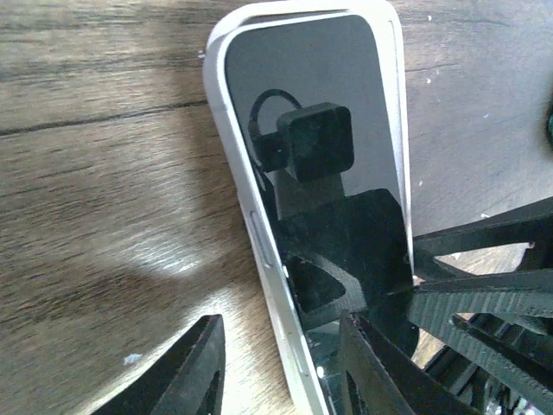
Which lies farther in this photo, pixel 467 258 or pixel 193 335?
pixel 467 258

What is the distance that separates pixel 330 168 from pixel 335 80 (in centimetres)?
2.7

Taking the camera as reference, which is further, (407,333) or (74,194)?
(407,333)

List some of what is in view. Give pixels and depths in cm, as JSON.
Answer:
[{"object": "phone", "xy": [319, 138], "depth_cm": 10.3}]

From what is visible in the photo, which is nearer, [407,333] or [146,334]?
[146,334]

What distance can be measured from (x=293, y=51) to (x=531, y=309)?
111mm

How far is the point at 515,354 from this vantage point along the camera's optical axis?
120 millimetres

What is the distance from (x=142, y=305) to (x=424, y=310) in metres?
0.099

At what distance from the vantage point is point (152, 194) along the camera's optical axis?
9.0cm

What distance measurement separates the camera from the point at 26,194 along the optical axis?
0.241 feet

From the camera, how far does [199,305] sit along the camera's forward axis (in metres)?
0.105

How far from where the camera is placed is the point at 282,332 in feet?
0.390

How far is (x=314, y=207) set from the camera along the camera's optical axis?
0.351 feet

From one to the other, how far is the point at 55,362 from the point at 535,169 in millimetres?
346

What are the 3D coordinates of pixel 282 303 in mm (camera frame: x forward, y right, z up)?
(109, 1, -30)

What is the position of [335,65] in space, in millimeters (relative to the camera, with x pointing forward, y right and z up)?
(102, 17, 44)

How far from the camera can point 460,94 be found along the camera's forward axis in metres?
0.184

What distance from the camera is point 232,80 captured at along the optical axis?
0.283ft
